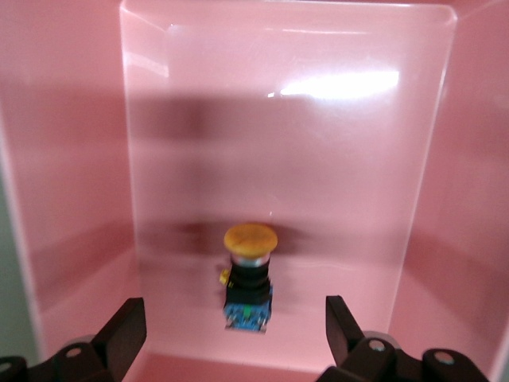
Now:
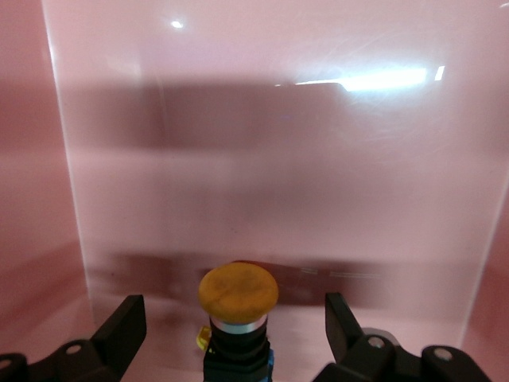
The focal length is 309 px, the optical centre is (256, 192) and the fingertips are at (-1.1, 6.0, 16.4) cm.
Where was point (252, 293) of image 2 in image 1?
[260, 239]
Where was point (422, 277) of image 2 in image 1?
[372, 233]
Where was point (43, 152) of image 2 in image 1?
[112, 145]
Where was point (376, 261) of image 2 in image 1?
[342, 222]
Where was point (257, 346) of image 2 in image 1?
[262, 278]
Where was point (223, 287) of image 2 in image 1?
[241, 236]
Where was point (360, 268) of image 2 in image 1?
[332, 227]
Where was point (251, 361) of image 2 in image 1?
[258, 288]
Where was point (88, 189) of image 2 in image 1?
[142, 173]
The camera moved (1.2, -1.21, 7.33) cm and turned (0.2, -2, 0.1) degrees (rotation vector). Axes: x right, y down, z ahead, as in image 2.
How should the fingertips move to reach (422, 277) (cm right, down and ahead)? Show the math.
Same point in image 1: (372, 233)
Lens distortion: small
Corrected for the turn = (372, 233) rotated by (-0.2, 2, -0.1) degrees = (385, 234)
Shift in y = 234 - 277 = -43 px
Pixels from centre = 234 - 192 = 42 px
Depth = (focal length * move down - pixels from centre * move ahead) / shift = (309 * (-1.21) - 42 * 7.33) / (-43) = (-373.89 - 307.86) / (-43) = -681.75 / (-43) = 15.9 cm
Right of the camera ~ 8.7 cm
Down from the camera ~ 4.4 cm
From the fingertips = (right, down, depth) - fingertips = (8.7, 4.4, 15.9) - (-1.1, 6.0, 16.4) = (9.8, -1.6, -0.5) cm
Between the fingers? no
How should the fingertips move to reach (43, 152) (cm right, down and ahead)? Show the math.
Same point in image 1: (112, 145)
Lens distortion: small
Corrected for the turn = (112, 145) rotated by (-0.2, 2, -0.1) degrees = (125, 147)
Shift in x = 125 - 43 = 82 px
Pixels from centre = 125 - 256 = -131 px
Depth = (focal length * move right - pixels from centre * move ahead) / shift = (309 * 1.2 - (-131) * 7.33) / 82 = (370.8 - (-960.23)) / 82 = 1331.03 / 82 = 16.2 cm
Right of the camera = (x - centre x) * depth / focal length = (43 - 256) * 16.2 / 309 = -11.2 cm
Down from the camera = (y - centre y) * depth / focal length = (152 - 192) * 16.2 / 309 = -2.1 cm
From the fingertips = (right, down, depth) - fingertips = (-11.2, -2.1, 16.2) - (-1.1, 6.0, 16.4) = (-10.1, -8.1, -0.2) cm
Between the fingers? no
